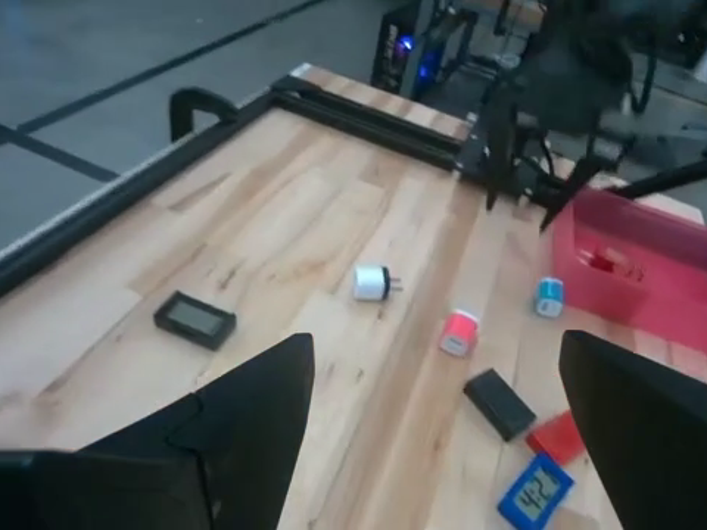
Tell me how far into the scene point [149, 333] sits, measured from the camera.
0.44 m
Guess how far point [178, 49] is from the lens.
3.04 m
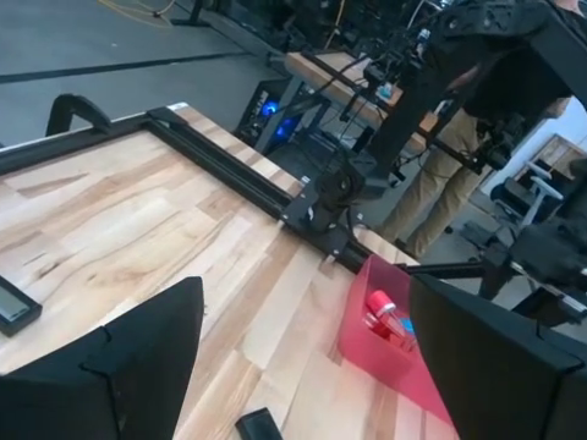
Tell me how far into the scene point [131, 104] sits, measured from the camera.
2.69 m
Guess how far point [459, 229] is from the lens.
3.65 m
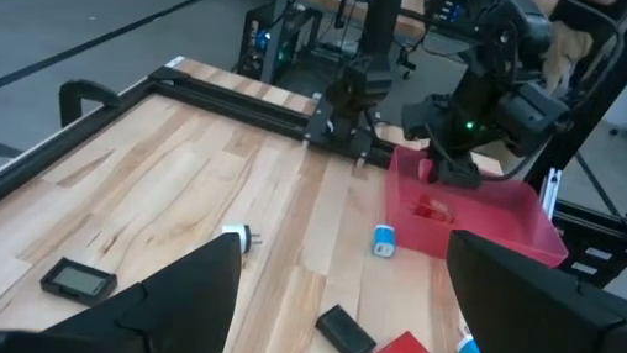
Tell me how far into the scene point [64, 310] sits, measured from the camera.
0.39 m
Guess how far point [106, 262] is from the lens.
0.45 m
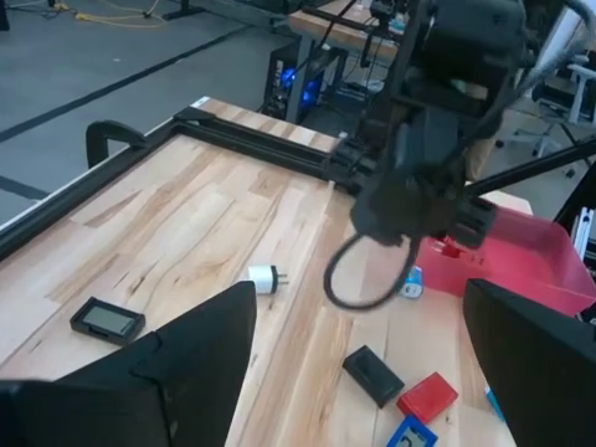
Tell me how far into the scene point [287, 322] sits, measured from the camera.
0.49 m
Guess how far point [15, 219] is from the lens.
0.52 m
